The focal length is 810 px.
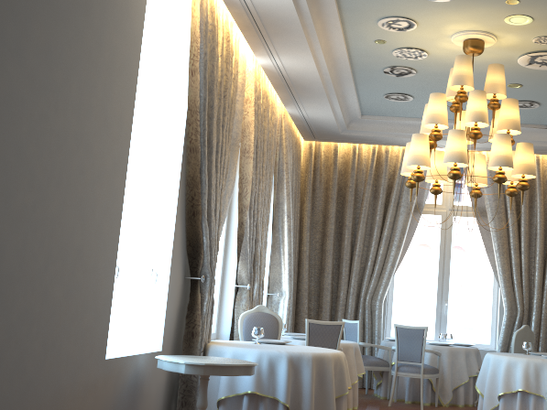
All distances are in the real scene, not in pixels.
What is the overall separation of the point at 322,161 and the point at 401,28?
5.51 m

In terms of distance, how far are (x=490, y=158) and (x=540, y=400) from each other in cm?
338

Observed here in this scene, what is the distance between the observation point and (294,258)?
13147 mm

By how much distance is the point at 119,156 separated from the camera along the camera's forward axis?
5986mm

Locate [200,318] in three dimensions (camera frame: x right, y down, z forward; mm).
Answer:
(-682, 1063, 7750)

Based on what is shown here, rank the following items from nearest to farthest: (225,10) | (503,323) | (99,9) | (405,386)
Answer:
(99,9) < (225,10) < (405,386) < (503,323)

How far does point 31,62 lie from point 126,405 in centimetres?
306

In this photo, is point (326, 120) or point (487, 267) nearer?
point (326, 120)

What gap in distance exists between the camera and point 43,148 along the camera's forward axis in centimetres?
479

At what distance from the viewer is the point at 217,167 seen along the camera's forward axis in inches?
319

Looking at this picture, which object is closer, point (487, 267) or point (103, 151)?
point (103, 151)

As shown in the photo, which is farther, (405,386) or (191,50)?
(405,386)

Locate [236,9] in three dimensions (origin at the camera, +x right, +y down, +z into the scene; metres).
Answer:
(-0.35, -1.91, 7.95)

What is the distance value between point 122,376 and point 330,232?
298 inches

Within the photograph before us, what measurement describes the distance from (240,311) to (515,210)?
5.51 meters

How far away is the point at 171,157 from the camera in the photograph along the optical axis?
24.8ft

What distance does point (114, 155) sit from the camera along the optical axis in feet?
19.3

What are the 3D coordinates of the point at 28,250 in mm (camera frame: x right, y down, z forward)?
(-1366, 253, 4705)

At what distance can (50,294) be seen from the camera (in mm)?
5027

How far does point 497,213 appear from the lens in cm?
1317

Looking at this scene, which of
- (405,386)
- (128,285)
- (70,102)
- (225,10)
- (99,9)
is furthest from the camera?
(405,386)

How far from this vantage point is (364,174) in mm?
13895

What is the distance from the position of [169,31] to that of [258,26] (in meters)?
1.07
